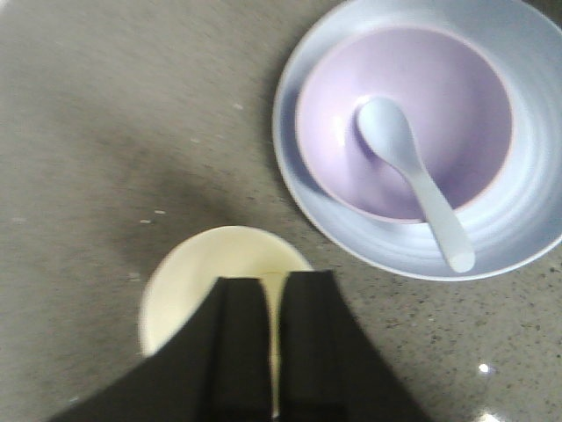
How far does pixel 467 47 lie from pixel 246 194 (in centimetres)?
19.0

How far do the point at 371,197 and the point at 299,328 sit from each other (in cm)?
22.9

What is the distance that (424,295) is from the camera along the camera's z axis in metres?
0.32

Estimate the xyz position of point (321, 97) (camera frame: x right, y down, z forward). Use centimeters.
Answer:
(3.8, -7.0, 32.1)

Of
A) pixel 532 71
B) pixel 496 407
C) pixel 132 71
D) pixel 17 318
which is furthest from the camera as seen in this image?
pixel 132 71

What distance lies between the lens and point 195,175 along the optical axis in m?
0.37

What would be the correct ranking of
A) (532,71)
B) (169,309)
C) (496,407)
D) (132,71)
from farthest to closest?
(132,71) → (532,71) → (496,407) → (169,309)

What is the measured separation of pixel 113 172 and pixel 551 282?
13.78 inches

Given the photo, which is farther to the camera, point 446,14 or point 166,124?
point 166,124

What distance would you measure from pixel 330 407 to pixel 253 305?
0.03 metres

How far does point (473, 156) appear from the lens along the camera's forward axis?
289 mm

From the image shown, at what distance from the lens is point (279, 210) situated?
346 millimetres

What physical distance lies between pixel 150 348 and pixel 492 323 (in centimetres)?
23.1

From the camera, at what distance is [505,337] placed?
0.30 meters

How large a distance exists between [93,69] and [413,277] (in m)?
0.34

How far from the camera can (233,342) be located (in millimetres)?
84

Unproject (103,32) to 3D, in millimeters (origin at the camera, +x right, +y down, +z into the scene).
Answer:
(-158, -153, 418)

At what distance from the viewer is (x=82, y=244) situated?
0.37m

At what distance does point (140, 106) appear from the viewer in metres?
0.39

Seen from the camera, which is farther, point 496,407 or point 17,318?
point 17,318

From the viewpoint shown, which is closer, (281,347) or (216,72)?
(281,347)

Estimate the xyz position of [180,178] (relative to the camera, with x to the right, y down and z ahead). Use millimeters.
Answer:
(-75, -12, 368)

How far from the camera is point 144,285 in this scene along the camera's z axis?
353 mm
